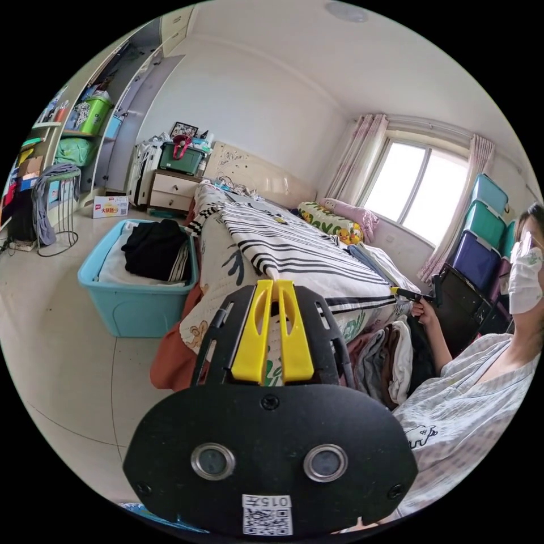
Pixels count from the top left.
Q1. Does the gap between the lens and the point at (310, 151) exceed 2 m?
(1) Yes
(2) No
A1. (1) Yes

Q2. So how far away from us is the point at (370, 308) in this picture?
(1) 0.50 m
(2) 0.79 m
A2. (1) 0.50 m

Q3. I'd like the distance from the camera to the point at (344, 198).
(1) 2.86 m
(2) 5.05 m
A3. (1) 2.86 m

Q4. Is the point at (133, 313) less than 0.27 m away from where the picture was taken?
(1) No
(2) Yes
A4. (1) No

Q5. Can you tell how far the point at (203, 167) is from the camera?
(1) 1.27 m
(2) 2.11 m
A5. (2) 2.11 m

Q6. Checking: how far is the point at (344, 163) from my camera right now?
(1) 0.48 m
(2) 1.53 m
(3) 0.86 m
(4) 2.73 m
A6. (4) 2.73 m

